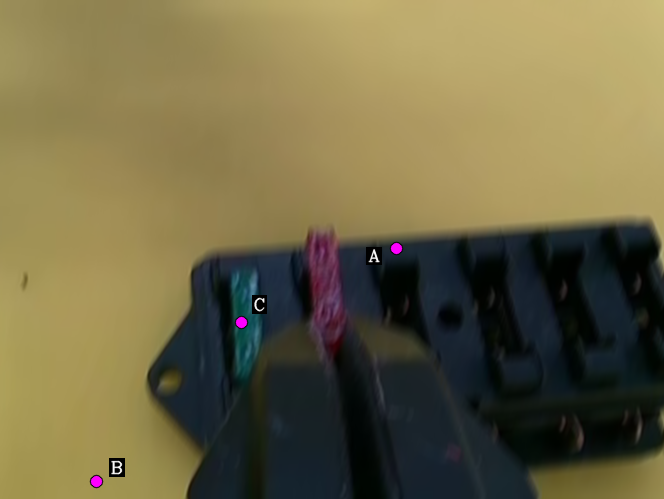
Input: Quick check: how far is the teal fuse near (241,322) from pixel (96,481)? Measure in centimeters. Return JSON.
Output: {"answer_cm": 4.3}
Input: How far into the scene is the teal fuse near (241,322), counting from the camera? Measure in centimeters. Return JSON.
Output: {"answer_cm": 12.6}
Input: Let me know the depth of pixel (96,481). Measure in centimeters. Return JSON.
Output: {"answer_cm": 12.5}
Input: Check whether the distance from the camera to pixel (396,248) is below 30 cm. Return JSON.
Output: {"answer": true}
